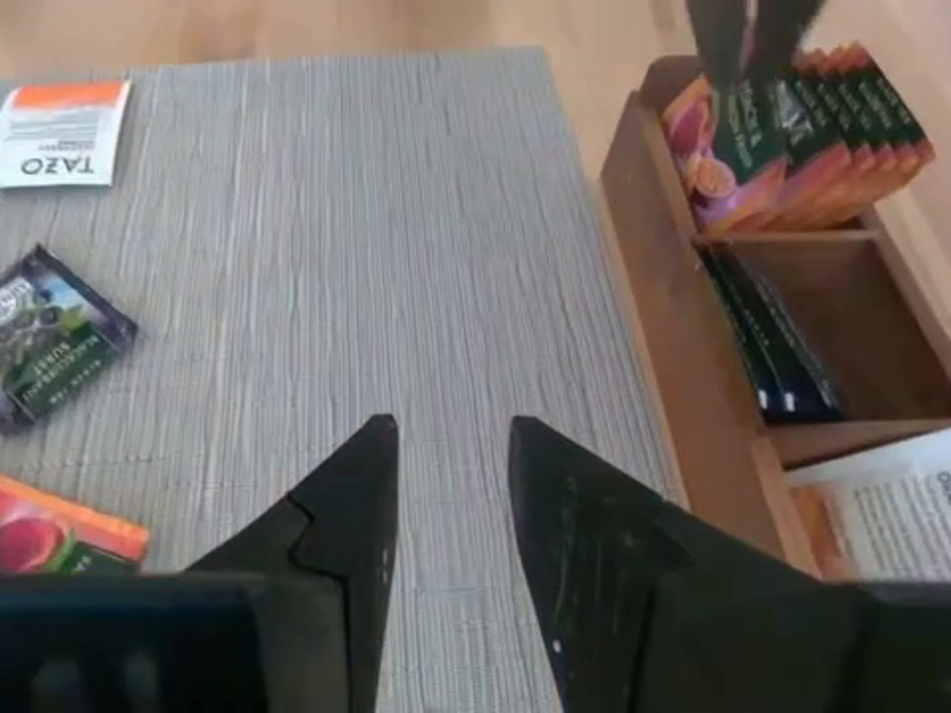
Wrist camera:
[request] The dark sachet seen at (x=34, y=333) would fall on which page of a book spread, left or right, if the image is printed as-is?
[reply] left
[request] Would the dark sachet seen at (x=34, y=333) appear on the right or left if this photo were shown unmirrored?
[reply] left
